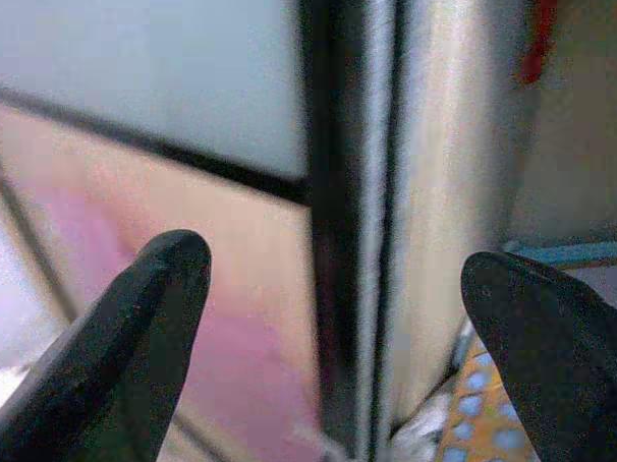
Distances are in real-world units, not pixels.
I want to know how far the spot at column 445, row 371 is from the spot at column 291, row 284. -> About 40.3 cm.
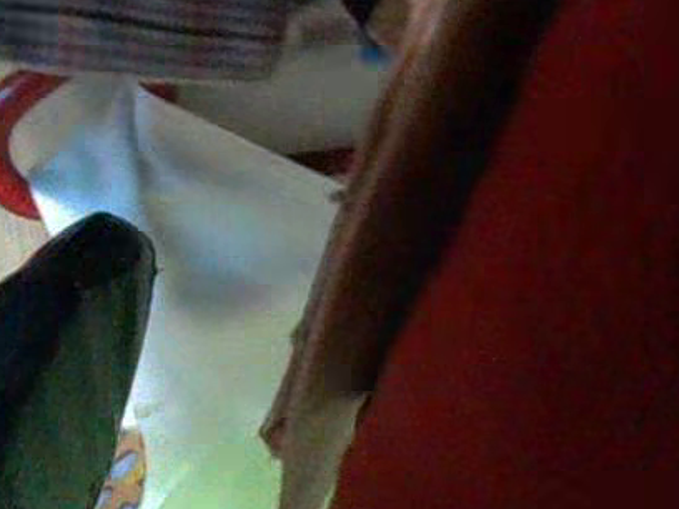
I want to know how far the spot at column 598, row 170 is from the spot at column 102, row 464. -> About 6.8 cm.
